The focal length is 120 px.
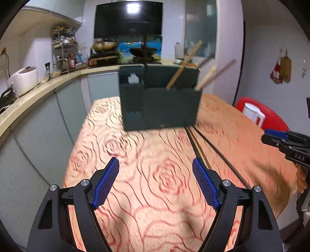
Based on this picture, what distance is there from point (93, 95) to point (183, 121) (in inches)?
40.91

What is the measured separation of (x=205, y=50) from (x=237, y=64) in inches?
13.15

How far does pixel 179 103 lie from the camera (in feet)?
0.958

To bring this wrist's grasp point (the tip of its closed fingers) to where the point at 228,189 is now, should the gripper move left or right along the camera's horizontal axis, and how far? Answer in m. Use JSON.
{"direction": "right", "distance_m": 0.051}

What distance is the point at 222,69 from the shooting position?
0.810m

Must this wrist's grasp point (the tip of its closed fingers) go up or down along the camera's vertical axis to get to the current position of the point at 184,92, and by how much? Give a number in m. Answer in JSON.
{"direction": "up", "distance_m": 0.123}

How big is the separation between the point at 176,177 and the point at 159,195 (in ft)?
0.158

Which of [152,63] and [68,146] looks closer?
[68,146]

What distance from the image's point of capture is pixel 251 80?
1.516 metres

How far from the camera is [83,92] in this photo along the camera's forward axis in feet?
3.273

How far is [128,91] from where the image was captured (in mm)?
251

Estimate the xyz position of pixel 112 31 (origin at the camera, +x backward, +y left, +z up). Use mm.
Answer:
(-1024, 513, 1167)

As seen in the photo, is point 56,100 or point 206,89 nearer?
point 56,100

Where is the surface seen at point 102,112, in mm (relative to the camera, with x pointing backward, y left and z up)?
(-408, 193, 62)

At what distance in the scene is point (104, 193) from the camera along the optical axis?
2.95 inches

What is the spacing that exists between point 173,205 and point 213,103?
1.647 ft

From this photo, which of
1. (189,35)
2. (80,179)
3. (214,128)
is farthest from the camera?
(189,35)

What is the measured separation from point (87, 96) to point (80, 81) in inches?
7.33

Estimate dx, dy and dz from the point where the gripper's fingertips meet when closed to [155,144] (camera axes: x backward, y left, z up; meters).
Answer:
(-0.148, -0.002, -0.003)

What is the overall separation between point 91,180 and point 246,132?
450 mm

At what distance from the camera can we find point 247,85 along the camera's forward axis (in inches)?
65.31

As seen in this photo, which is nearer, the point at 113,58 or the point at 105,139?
the point at 105,139

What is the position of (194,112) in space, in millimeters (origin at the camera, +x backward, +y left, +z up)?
(-318, -110, 44)

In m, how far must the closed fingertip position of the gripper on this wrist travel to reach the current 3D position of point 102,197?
0.073

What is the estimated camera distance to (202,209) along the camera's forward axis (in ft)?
0.494

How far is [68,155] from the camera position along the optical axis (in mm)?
690

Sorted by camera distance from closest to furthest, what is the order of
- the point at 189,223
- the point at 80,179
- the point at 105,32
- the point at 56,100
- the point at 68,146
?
the point at 189,223 < the point at 80,179 < the point at 56,100 < the point at 68,146 < the point at 105,32
